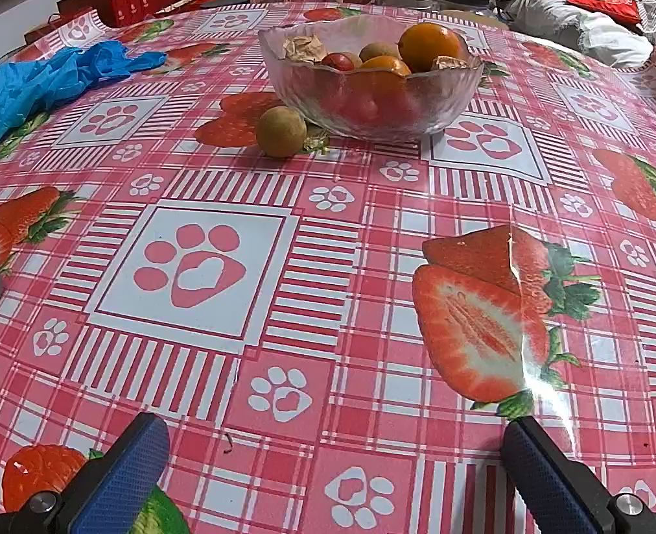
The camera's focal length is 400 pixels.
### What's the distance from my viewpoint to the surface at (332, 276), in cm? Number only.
14.9

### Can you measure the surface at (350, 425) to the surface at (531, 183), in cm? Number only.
15.9

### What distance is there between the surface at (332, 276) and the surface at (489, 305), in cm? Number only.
6.0

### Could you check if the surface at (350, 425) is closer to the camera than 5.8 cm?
No.

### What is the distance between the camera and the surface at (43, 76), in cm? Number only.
26.1

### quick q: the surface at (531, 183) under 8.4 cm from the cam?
No.

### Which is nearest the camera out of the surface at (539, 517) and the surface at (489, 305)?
surface at (539, 517)

